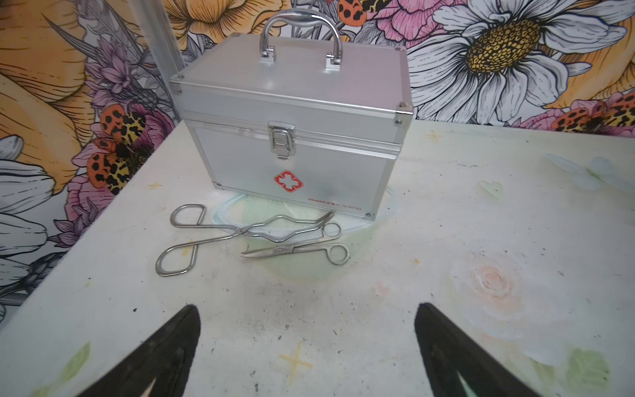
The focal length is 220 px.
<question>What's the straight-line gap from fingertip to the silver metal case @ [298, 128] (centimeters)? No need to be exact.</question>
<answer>The silver metal case @ [298, 128] is located 18 cm from the end effector's fingertips.</answer>
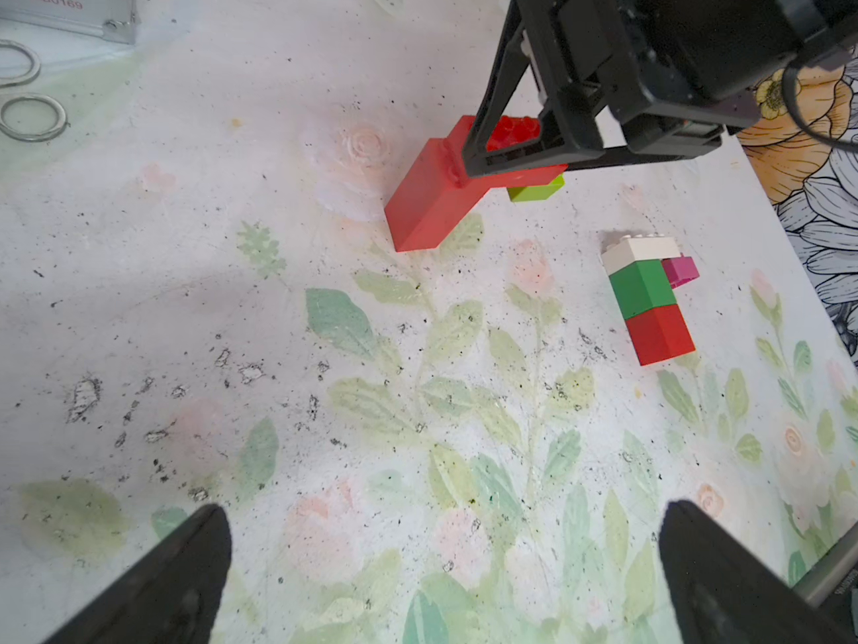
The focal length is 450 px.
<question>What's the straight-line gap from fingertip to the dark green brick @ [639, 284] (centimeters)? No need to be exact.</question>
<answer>The dark green brick @ [639, 284] is located 32 cm from the end effector's fingertips.</answer>
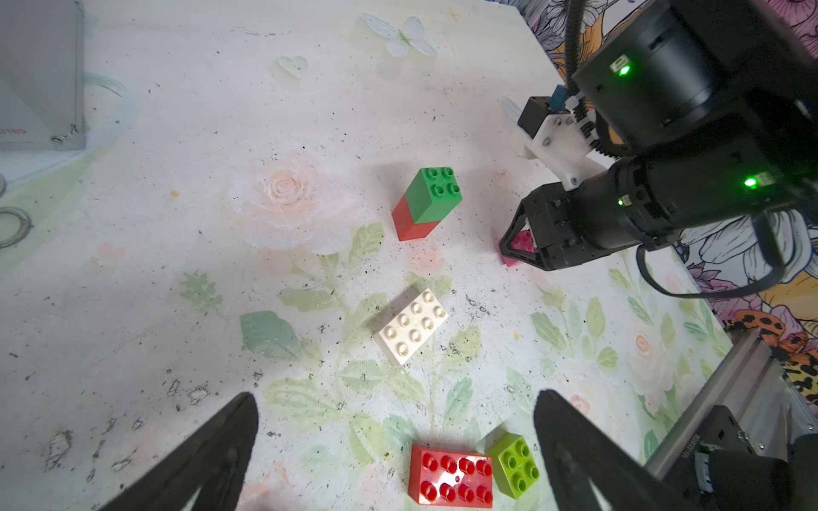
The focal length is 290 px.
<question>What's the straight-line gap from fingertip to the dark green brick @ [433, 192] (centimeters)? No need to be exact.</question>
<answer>The dark green brick @ [433, 192] is located 17 cm from the end effector's fingertips.</answer>
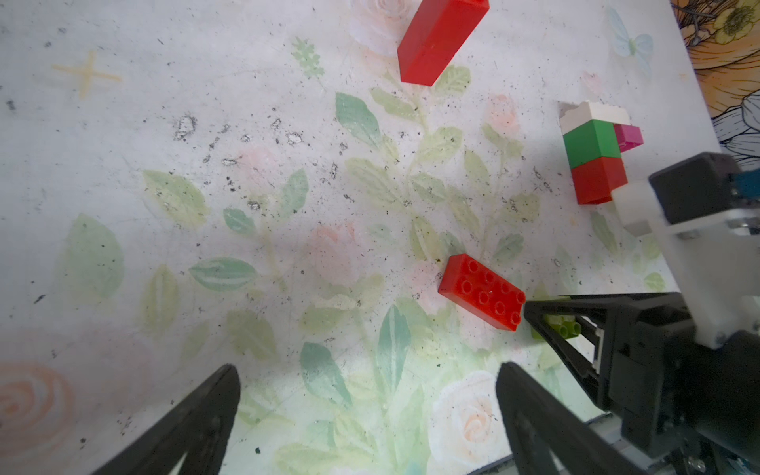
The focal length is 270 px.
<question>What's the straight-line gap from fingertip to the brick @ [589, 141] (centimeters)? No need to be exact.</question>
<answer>The brick @ [589, 141] is located 32 cm from the end effector's fingertips.</answer>
